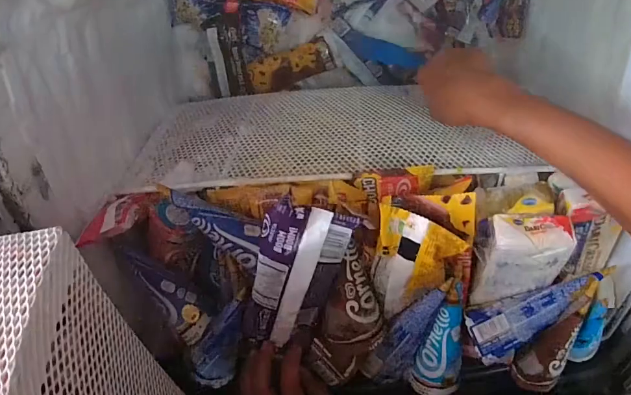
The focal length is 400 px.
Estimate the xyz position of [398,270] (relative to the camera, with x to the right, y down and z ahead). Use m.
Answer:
(0.062, 0.056, 0.295)

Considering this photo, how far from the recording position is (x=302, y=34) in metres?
0.578

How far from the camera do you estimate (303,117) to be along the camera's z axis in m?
0.451

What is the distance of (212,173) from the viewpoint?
0.372 metres

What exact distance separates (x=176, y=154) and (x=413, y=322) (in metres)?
0.291

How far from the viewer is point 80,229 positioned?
1.051 feet

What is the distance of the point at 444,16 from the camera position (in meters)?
0.615

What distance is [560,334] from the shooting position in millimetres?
293

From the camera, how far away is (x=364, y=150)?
38.1 cm

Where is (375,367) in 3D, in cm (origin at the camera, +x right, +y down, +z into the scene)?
(5.5, 16.8, 36.8)

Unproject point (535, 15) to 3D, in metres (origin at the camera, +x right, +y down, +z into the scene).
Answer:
(0.306, -0.265, 0.466)

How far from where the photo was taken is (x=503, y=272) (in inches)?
11.95

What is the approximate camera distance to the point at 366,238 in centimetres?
30.6

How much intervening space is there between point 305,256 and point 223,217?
0.282 ft

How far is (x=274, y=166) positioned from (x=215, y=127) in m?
0.121
